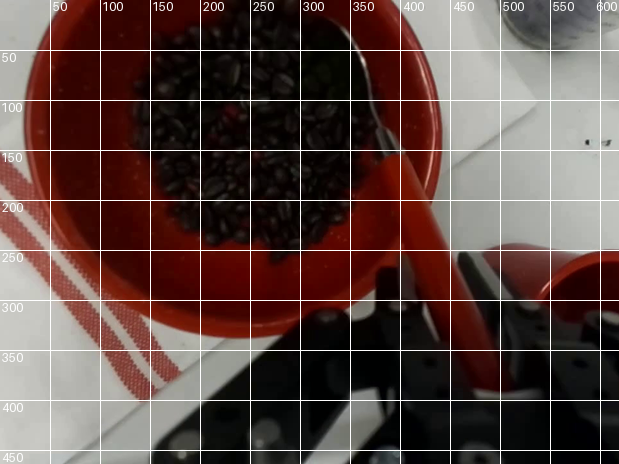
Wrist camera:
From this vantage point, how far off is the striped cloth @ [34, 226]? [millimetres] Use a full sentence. From the viewpoint of this photo, the striped cloth @ [34, 226] is 236 mm away.
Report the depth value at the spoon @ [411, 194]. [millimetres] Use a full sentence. Looking through the camera, the spoon @ [411, 194] is about 165 mm away.
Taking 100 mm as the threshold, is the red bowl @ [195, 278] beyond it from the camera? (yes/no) yes
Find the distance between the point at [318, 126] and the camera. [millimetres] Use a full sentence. The distance from the camera to the point at [318, 126] comes out to 228 mm.
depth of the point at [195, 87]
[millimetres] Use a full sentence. Relative to the camera, the point at [195, 87] sits at a depth of 227 mm.
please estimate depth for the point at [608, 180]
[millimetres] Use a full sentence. The distance between the lens and the point at [608, 180] is 273 mm.
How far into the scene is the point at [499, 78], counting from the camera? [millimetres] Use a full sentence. Relative to the camera, the point at [499, 78] sits at a depth of 256 mm.
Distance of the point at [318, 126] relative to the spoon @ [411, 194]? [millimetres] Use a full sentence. As the crow flies, the spoon @ [411, 194] to the point at [318, 126] is 80 mm.
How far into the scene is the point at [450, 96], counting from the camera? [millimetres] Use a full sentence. The camera sees the point at [450, 96] at a depth of 253 mm.
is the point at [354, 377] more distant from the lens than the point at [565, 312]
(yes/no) no
